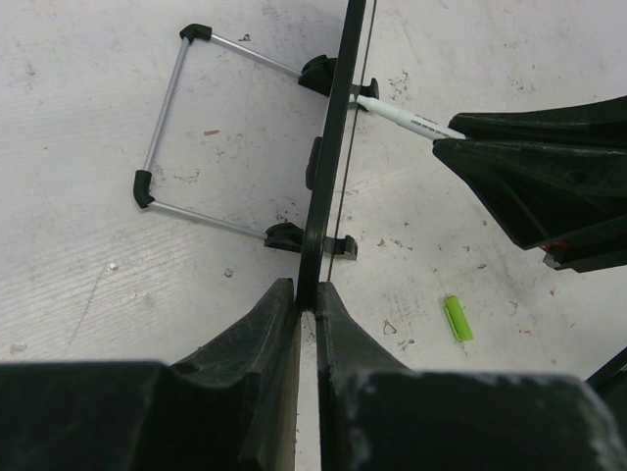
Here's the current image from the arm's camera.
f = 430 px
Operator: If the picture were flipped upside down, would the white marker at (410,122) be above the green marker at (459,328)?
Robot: No
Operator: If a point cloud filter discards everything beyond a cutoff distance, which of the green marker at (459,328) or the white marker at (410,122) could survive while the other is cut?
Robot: The white marker
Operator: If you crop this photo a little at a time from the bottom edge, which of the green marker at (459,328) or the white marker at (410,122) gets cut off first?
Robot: The green marker
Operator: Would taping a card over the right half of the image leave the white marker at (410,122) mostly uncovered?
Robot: No
